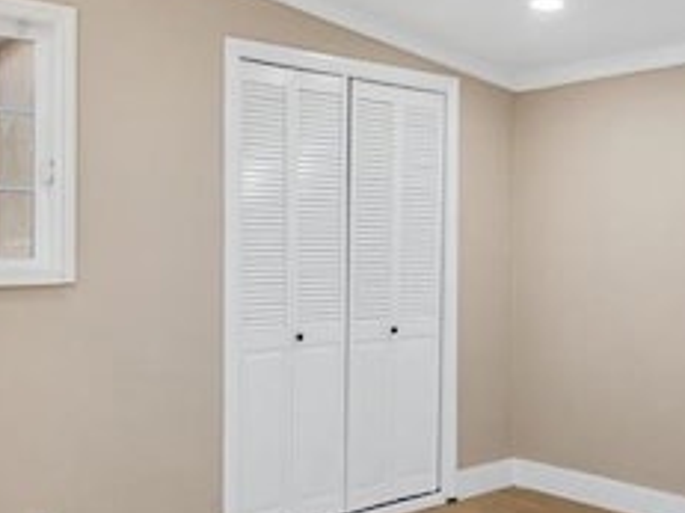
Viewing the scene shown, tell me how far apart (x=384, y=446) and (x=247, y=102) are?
1.86 meters

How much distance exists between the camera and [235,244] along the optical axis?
3.82 meters

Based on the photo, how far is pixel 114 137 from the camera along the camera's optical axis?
135 inches

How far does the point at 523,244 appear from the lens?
5.02 metres

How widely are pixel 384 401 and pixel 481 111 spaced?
1.69m

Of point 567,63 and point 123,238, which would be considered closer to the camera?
point 123,238

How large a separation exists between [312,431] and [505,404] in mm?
1387

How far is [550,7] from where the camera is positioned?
154 inches

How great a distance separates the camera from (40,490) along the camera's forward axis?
3.30m

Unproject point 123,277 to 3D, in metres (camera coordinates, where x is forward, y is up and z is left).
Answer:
(3.50, -0.07, 0.86)

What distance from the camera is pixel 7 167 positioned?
10.9ft

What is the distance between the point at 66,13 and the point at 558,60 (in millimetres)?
2643

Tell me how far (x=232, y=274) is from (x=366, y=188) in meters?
0.90

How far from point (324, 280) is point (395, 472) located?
1095mm

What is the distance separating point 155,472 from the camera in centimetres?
361

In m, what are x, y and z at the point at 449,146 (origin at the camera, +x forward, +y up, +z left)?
(4.71, 0.60, -0.58)

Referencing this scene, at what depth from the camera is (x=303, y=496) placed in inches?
163

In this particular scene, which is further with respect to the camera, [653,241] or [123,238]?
[653,241]

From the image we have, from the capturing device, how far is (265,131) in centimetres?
393

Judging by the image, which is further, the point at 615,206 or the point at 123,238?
the point at 615,206

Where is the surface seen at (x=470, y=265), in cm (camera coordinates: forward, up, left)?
(485, -4, -71)
